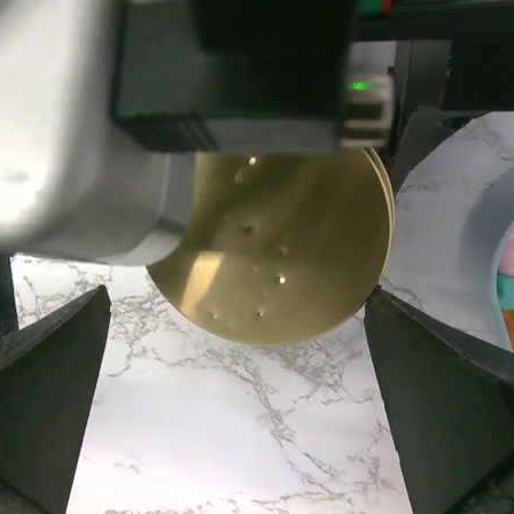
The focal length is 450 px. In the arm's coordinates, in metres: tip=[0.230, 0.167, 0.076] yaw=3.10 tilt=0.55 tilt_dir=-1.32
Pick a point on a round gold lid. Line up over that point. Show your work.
Round gold lid: at (280, 256)
Spot straight below the gripper: (235, 301)
Error right in the picture ≈ 0.015 m
Error up in the picture ≈ 0.017 m
Picture right, in the arm's axes = (cos(yaw), sin(yaw)) = (cos(3.10), sin(3.10)) = (-0.999, 0.042)
Picture up, in the arm's axes = (-sin(yaw), cos(yaw)) = (-0.042, -0.999)
Move = error right * picture right + error up * picture up = 0.015 * (-0.999, 0.042) + 0.017 * (-0.042, -0.999) = (-0.016, -0.016) m
Goal = tip + move = (0.230, 0.167) + (-0.016, -0.016) = (0.214, 0.151) m
Distance to move = sqrt((-0.016)^2 + (-0.016)^2) = 0.023 m
Lined up before the move (within 0.02 m)? 0.023 >= 0.02, so no
